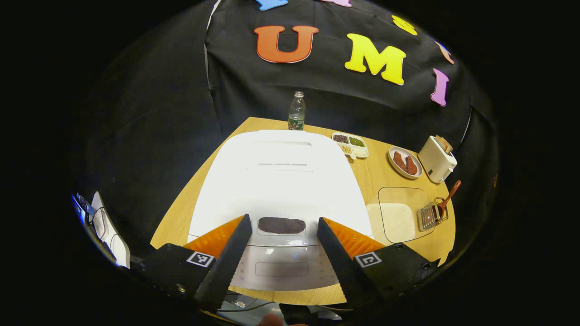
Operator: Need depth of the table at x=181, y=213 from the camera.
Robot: Looks like 28.1 centimetres.
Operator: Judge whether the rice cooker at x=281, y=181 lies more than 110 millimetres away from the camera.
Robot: Yes
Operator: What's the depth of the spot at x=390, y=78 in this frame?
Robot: Around 46.1 centimetres.
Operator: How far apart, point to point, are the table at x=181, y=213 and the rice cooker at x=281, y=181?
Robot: Best guess: 30.2 centimetres.
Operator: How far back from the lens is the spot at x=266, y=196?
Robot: Roughly 18.9 centimetres from the viewpoint.
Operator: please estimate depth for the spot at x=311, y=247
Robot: 14.0 centimetres, roughly.
